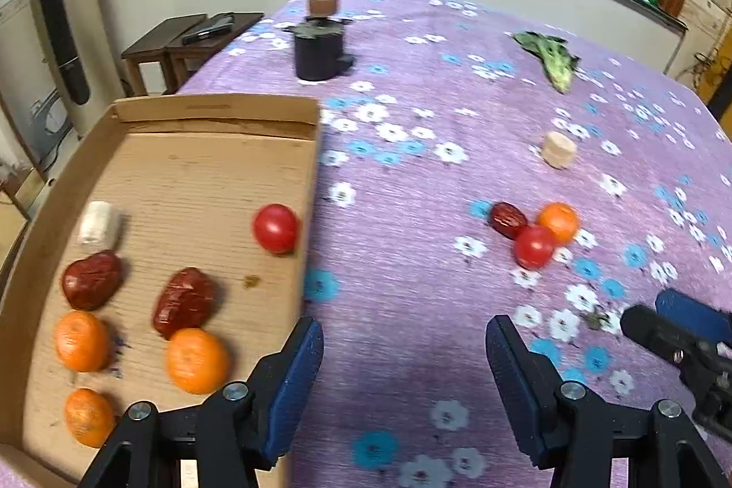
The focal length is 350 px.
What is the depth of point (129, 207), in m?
0.201
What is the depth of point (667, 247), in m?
0.261
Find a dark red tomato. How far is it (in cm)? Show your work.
Pixel: (274, 225)
Edge pixels: (275, 203), (275, 254)
Size in pixels = 254 - 203 = 51 px
Actual size ≈ 3.0 cm
Depth = focal length * actual size / size in pixels = 350 * 3.0 / 51 = 20.6 cm
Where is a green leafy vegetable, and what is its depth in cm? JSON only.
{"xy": [548, 48], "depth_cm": 45.3}
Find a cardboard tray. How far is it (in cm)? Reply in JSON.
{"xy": [186, 166], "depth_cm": 23.5}
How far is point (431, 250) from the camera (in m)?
0.229
